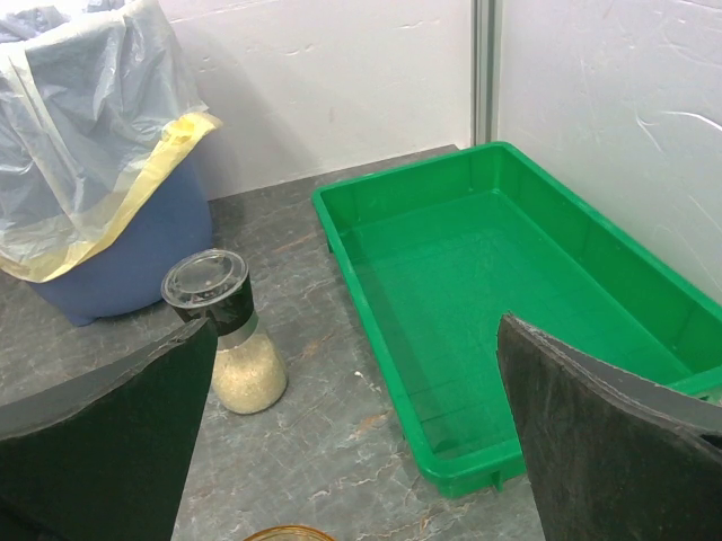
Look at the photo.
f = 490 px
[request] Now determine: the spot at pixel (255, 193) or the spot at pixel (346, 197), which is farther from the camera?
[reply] spot at pixel (255, 193)
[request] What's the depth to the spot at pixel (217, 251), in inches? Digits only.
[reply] 14
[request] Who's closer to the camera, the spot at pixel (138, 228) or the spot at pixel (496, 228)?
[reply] spot at pixel (138, 228)
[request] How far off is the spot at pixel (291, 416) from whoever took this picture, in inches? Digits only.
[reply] 16
